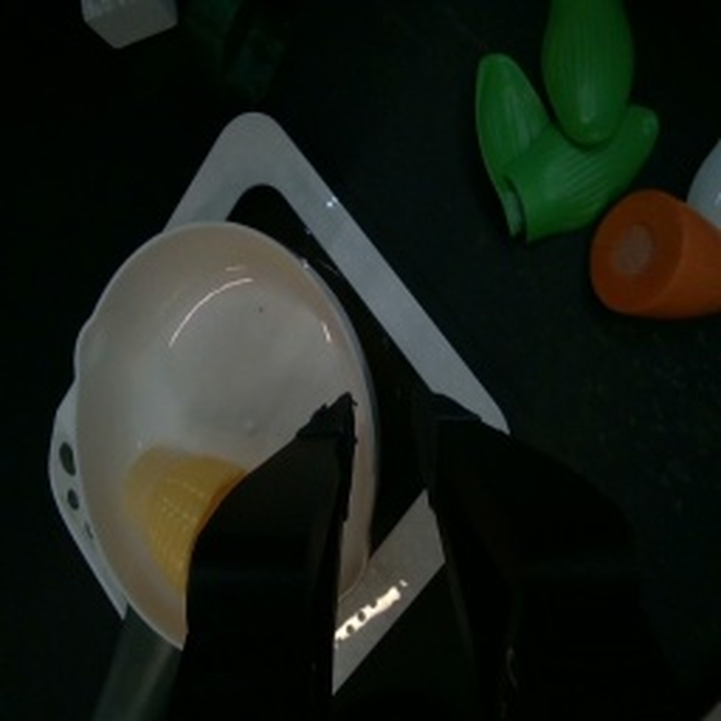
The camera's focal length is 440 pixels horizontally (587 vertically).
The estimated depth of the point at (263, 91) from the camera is 230 millimeters.
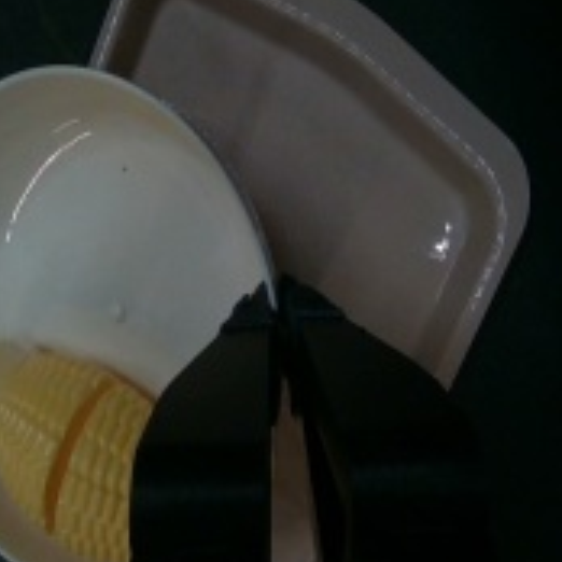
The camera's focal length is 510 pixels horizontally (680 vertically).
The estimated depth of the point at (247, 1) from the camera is 165 millimeters.
